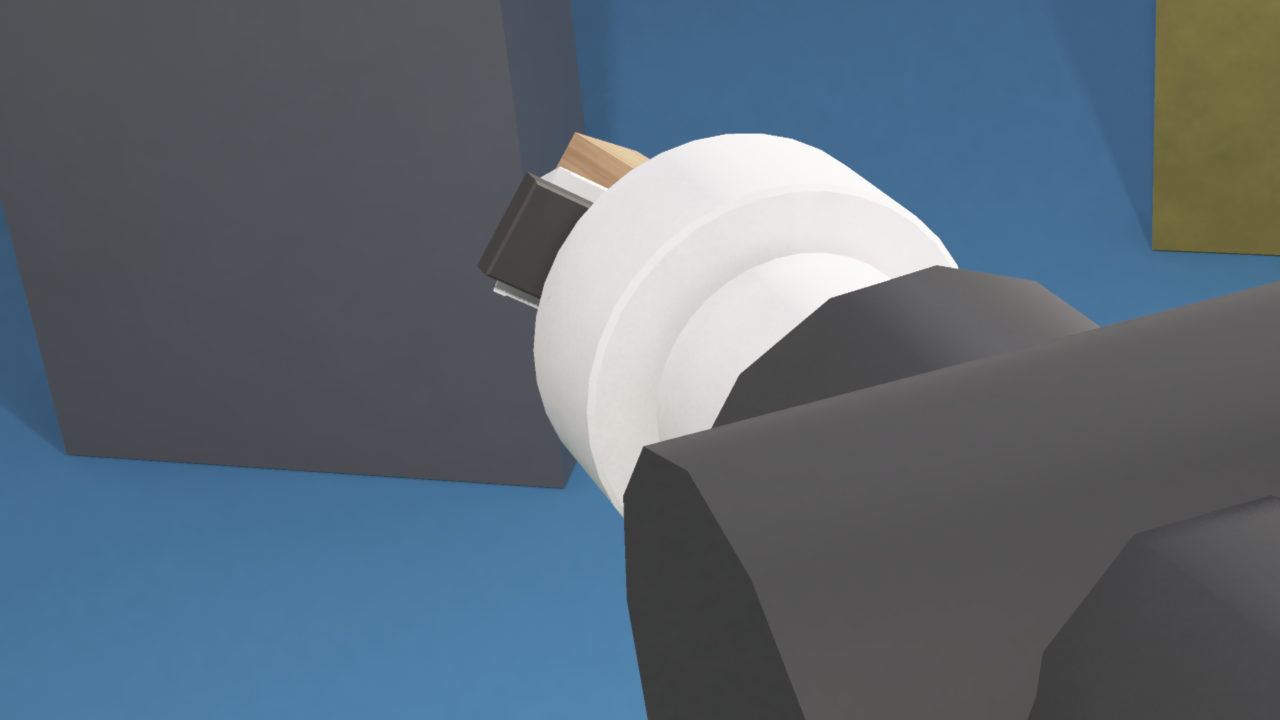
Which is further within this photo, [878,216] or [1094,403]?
[878,216]

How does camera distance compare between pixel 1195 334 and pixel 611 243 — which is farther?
pixel 611 243

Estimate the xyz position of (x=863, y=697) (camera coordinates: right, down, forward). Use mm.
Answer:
(25, 38, 297)

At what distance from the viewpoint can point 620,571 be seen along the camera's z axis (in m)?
2.086

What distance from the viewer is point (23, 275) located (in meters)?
2.187

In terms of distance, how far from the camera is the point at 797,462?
1.055 ft

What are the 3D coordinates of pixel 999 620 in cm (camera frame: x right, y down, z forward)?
(4.1, 3.0, 30.2)

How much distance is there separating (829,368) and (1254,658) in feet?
0.386

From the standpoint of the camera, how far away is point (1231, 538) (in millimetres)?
302

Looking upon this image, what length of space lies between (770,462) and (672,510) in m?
0.020

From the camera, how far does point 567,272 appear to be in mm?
461

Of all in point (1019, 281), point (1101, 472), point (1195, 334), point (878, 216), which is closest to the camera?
point (1101, 472)

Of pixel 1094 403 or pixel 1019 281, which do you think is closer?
pixel 1094 403

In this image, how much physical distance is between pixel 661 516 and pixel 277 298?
5.971 feet

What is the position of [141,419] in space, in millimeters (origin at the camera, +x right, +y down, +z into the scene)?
(-422, 50, 2245)

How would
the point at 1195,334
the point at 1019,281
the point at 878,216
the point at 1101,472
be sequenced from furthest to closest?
the point at 878,216
the point at 1019,281
the point at 1195,334
the point at 1101,472

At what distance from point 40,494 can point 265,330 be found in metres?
0.261

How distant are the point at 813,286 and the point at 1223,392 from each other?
0.115m

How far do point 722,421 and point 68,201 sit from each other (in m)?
1.808

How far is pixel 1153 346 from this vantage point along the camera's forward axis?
1.103 ft

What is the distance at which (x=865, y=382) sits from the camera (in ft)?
1.225

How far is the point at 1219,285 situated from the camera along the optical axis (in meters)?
2.350

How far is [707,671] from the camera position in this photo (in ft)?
1.114
